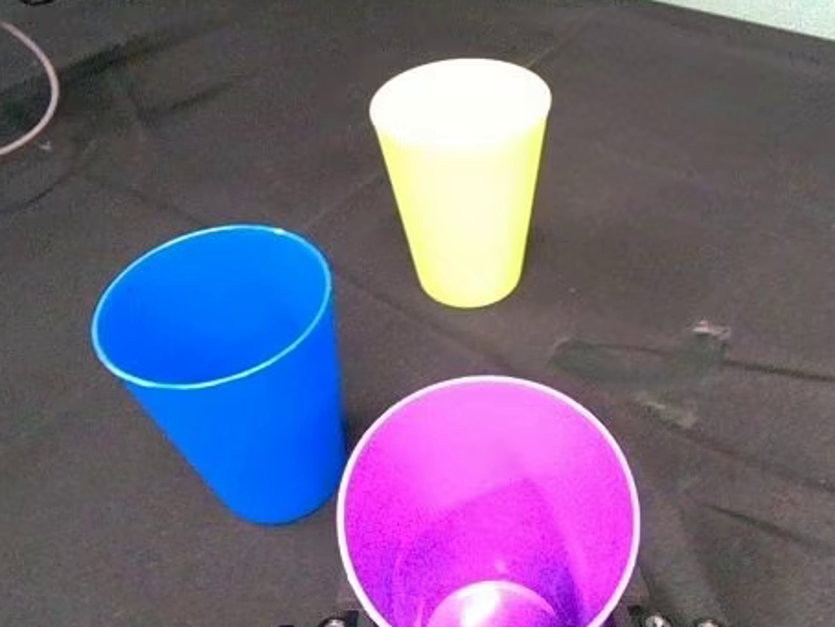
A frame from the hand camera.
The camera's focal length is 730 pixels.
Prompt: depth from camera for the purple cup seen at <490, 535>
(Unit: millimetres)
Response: It's 189 millimetres away.

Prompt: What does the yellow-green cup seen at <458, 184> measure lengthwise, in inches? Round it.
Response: 4 inches end to end.

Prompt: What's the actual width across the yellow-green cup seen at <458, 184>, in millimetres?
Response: Somewhere near 55 millimetres.

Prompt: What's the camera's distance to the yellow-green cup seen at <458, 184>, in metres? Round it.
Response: It's 0.25 metres away.

